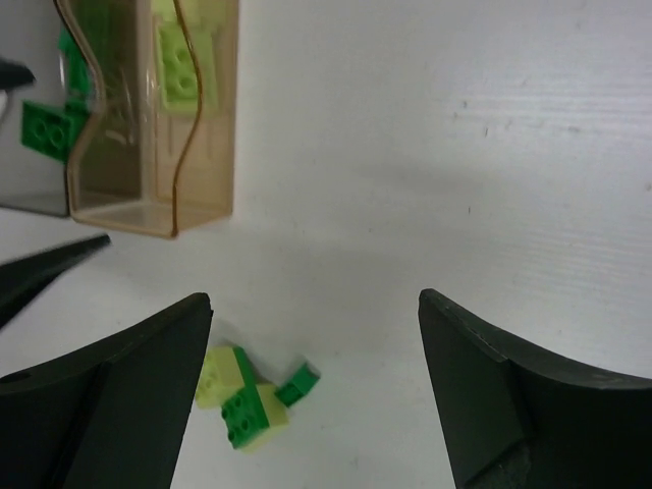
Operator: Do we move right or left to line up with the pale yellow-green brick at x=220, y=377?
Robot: left
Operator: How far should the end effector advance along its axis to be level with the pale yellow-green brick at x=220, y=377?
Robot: 2.6 cm
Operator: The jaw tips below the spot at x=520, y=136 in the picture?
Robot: yes
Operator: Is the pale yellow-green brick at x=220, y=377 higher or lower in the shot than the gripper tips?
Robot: lower
